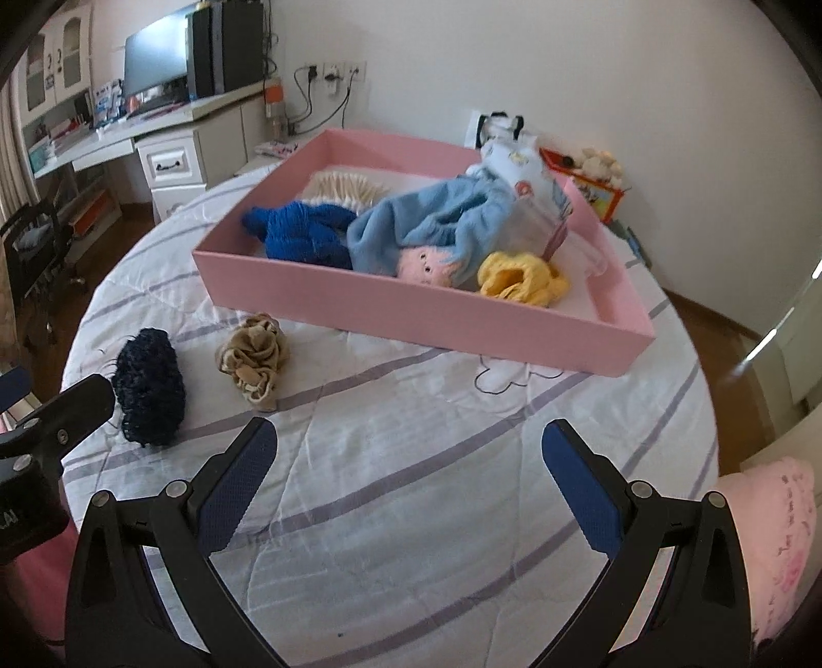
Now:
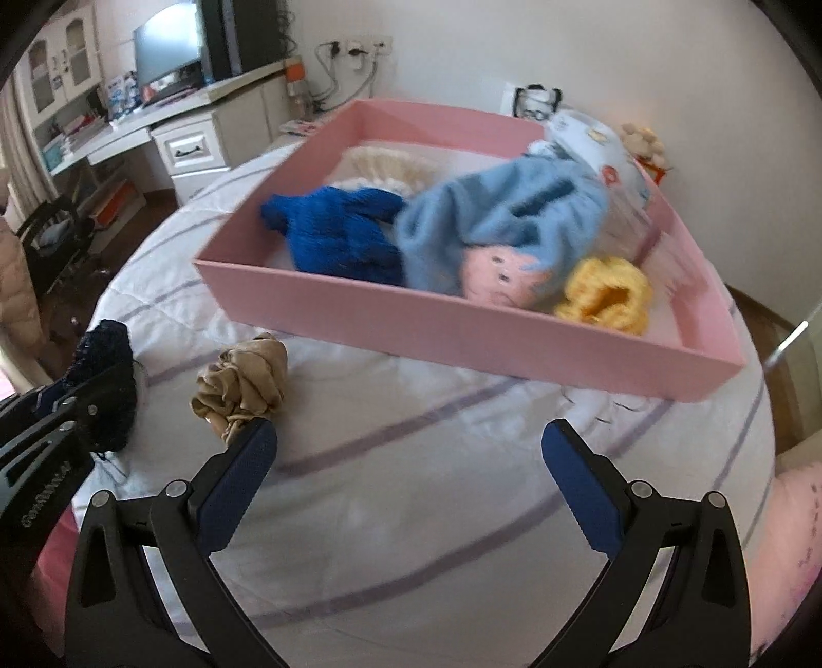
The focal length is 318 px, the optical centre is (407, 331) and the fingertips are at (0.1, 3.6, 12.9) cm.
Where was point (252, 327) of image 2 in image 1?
[233, 310]
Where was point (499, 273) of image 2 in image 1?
[424, 266]
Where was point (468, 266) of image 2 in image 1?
[402, 262]
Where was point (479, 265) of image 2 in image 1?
[410, 261]
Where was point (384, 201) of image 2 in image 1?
[341, 214]
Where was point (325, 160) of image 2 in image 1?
[297, 181]
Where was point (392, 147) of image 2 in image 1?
[353, 172]
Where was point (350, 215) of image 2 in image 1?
[314, 223]
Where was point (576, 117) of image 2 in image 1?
[503, 144]
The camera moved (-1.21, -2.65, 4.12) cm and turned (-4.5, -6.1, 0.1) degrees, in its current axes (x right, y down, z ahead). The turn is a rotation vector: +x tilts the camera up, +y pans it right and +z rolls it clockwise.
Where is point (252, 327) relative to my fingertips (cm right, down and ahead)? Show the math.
In image 1: (233, 310)
Lens distortion: too large to triangulate
Estimated depth ≈ 15.3 cm
Right of the camera ≈ -8.2 cm
Down from the camera ≈ -0.2 cm
From the fingertips = (right, down, depth) − fingertips = (-8.2, -0.2, 15.3) − (0.1, 3.6, 12.9) = (-8.3, -3.8, 2.4) cm
Between the fingers? no
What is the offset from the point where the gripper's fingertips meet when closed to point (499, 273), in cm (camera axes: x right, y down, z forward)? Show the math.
In image 1: (424, 266)
Lens distortion: too large to triangulate
Estimated depth ≈ 13.7 cm
Right of the camera ≈ 4.1 cm
Down from the camera ≈ -2.6 cm
From the fingertips = (right, down, depth) − fingertips = (4.1, -2.6, 13.7) − (0.1, 3.6, 12.9) = (4.0, -6.2, 0.8) cm
Between the fingers? no
